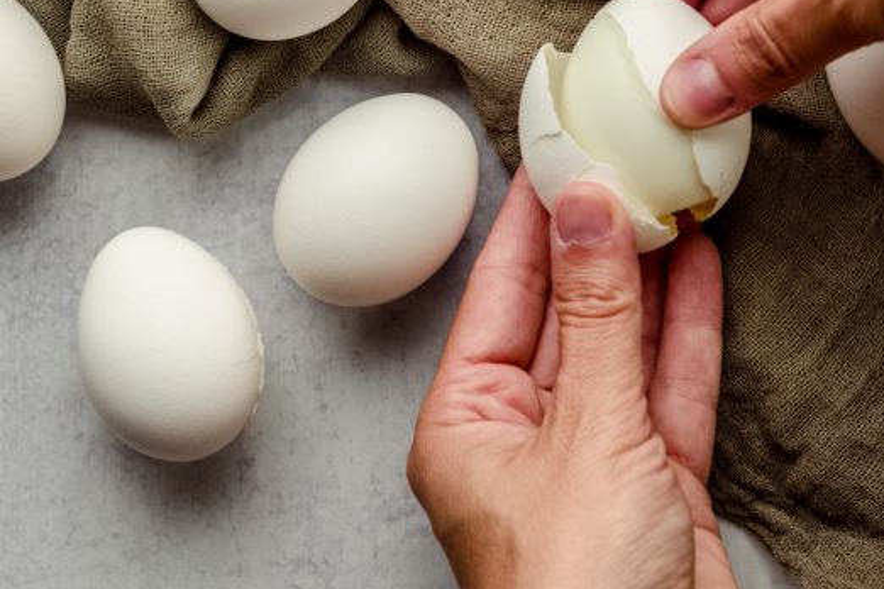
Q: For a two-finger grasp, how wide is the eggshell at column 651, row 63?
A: 5.1 cm
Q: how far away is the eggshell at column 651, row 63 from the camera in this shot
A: 48.4 cm
